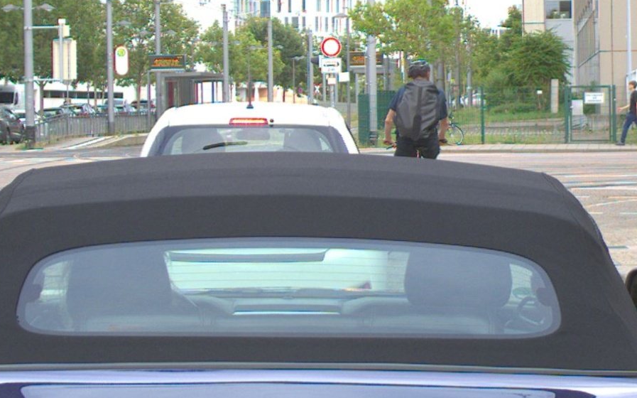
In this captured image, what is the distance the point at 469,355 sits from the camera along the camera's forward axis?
14.9 feet

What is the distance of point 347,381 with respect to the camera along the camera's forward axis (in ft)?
13.7

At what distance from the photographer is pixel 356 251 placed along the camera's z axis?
15.0 feet

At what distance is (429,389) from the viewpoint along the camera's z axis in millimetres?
4112

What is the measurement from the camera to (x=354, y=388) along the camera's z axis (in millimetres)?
4129
